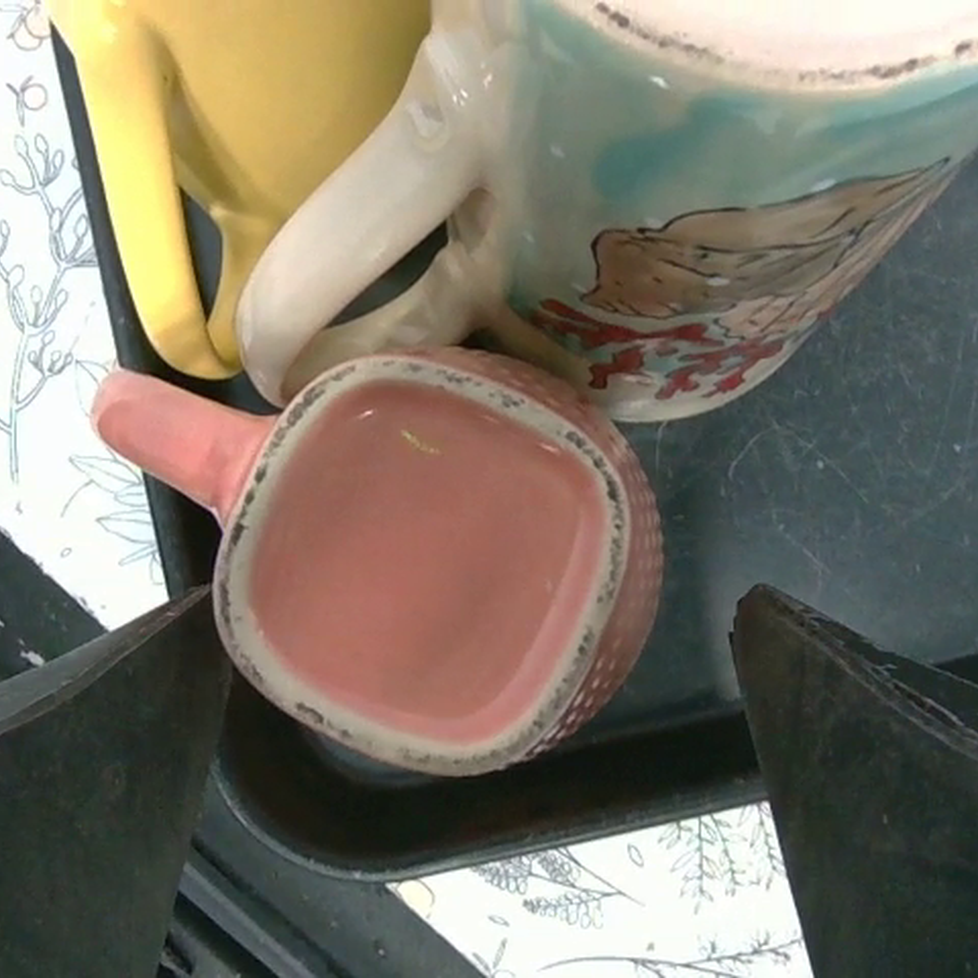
### Which side edge of the frame is the yellow mug at pixel [225, 121] farthest from: left or right?
right

### If the gripper was sweeping rightward in the camera view to line up with the yellow mug at pixel [225, 121] and stopped now, which describes its error, stopped short or overshot?
overshot

### Trimming the picture from its right side, which would disappear sooner: the small pink mug at pixel [426, 563] or the cream pictured mug at pixel [716, 184]?
the cream pictured mug

### If this scene were split into depth-ordered layers for compositing, would the layer for the yellow mug at pixel [225, 121] sit below the layer for the cream pictured mug at pixel [716, 184]?
yes

### If depth keying removed only the more distant of the cream pictured mug at pixel [716, 184] and the yellow mug at pixel [225, 121], would the yellow mug at pixel [225, 121] stay in the picture?
no

### To carry something from the cream pictured mug at pixel [716, 184] over to the small pink mug at pixel [426, 563], which direction in the camera image does the arm travel, left or right?
left

